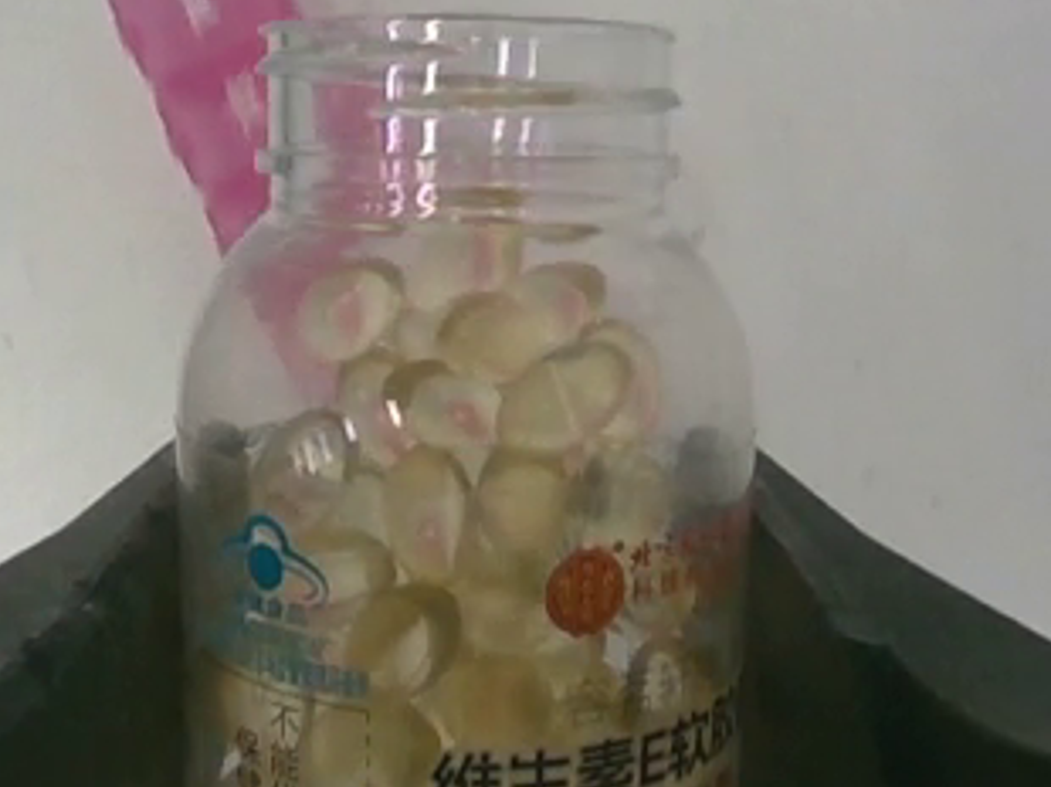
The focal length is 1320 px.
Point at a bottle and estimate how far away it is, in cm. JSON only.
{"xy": [469, 391], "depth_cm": 9.5}
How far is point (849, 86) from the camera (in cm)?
32.7
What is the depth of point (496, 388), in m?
0.095
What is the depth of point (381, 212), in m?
0.101
